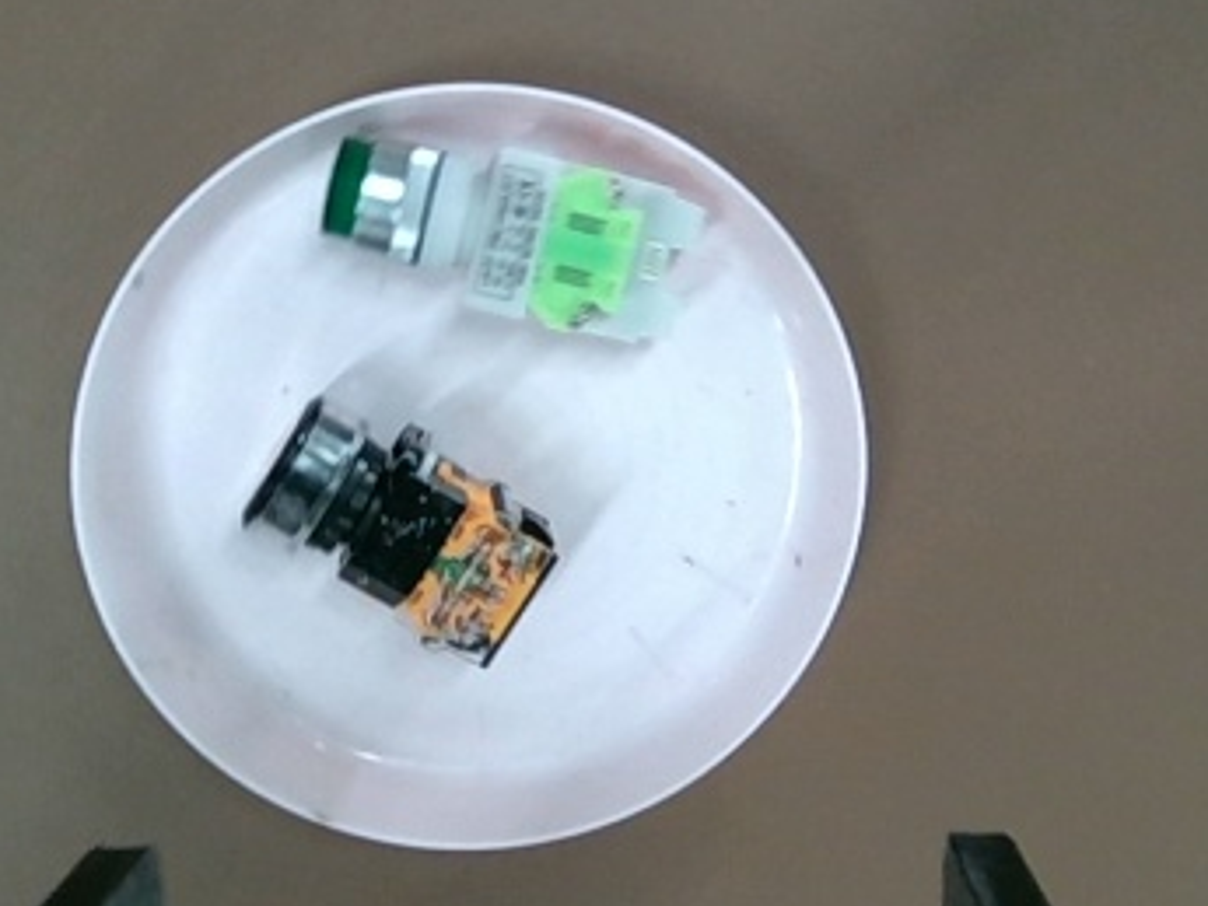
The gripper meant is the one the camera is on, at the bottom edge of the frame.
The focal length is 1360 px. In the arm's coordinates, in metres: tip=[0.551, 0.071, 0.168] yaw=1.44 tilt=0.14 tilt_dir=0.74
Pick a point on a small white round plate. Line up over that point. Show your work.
Small white round plate: at (691, 466)
Going straight down, the gripper lands at: (530, 507)
Error right in the picture ~ 0.041 m
Error up in the picture ~ 0.004 m
Picture right, in the arm's axes = (cos(yaw), sin(yaw)) = (cos(1.44), sin(1.44)) = (0.130, 0.991)
Picture up, in the arm's axes = (-sin(yaw), cos(yaw)) = (-0.991, 0.130)
Move = error right * picture right + error up * picture up = 0.041 * (0.130, 0.991) + 0.004 * (-0.991, 0.130) = (0.001, 0.041) m
Target = tip + move = (0.551, 0.071) + (0.001, 0.041) = (0.552, 0.112) m
Distance to move = sqrt(0.001**2 + 0.041**2) = 0.041 m
Lined up before moving (within 0.02 m)? 0.041 >= 0.02, so no
